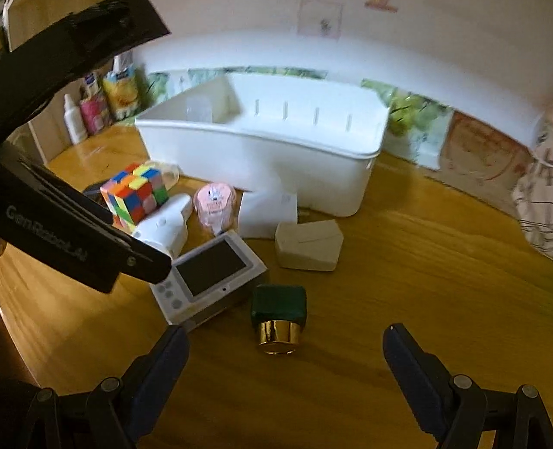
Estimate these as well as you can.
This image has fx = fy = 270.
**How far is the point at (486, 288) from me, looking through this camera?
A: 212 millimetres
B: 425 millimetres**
A: 212 millimetres

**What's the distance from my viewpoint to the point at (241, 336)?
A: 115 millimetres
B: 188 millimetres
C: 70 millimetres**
B: 188 millimetres

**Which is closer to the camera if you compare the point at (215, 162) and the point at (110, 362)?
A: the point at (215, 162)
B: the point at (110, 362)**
B: the point at (110, 362)

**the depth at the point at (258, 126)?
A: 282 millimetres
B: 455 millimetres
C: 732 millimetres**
B: 455 millimetres

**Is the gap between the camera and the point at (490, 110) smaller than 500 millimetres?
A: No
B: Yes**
B: Yes

